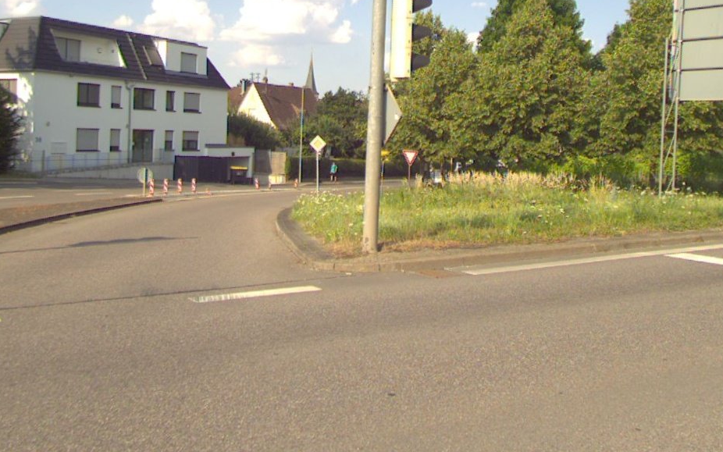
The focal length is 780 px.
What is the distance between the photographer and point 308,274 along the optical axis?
29.3ft

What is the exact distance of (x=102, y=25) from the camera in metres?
53.1

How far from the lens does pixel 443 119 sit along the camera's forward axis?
131 ft

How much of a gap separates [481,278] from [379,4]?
3.57 meters

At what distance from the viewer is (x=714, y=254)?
10868mm

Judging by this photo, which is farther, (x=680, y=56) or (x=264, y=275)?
(x=680, y=56)

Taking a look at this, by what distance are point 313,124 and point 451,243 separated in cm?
6022

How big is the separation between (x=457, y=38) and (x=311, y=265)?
33145 millimetres

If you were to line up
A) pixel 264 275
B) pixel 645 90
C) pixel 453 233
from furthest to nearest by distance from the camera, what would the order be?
pixel 645 90 > pixel 453 233 > pixel 264 275

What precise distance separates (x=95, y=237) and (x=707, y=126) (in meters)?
23.7

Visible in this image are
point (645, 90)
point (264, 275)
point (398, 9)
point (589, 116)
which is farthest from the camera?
point (589, 116)

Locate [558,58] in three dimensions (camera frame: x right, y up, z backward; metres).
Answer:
(8.75, 7.17, -34.43)

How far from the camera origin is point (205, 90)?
60.8 meters

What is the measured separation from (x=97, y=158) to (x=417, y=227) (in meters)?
44.1

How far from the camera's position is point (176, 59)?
58.1m

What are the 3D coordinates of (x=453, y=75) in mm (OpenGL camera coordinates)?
(4724, 7544, -39992)

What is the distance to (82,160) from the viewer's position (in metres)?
50.4

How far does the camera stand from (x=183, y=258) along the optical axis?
10.5 meters

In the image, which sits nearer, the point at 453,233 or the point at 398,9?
the point at 398,9

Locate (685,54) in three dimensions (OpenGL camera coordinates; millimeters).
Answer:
(7766, 3980, -18702)

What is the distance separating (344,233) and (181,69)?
50846 mm

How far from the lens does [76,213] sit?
2112 cm

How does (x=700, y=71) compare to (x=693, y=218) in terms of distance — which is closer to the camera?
(x=693, y=218)
